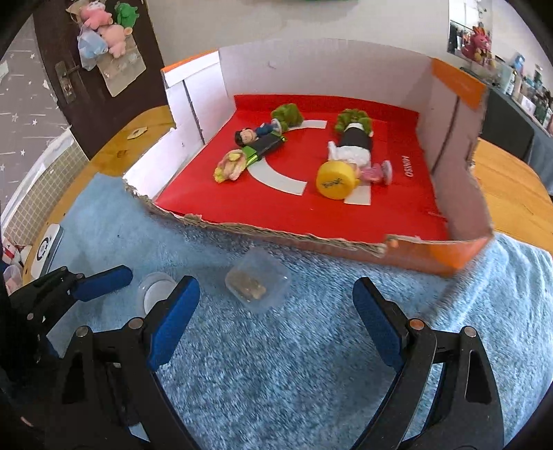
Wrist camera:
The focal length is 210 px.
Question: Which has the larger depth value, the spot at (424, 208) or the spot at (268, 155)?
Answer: The spot at (268, 155)

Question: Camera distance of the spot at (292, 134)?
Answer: 9.1 inches

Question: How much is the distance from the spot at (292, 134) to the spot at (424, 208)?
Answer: 6.4 inches

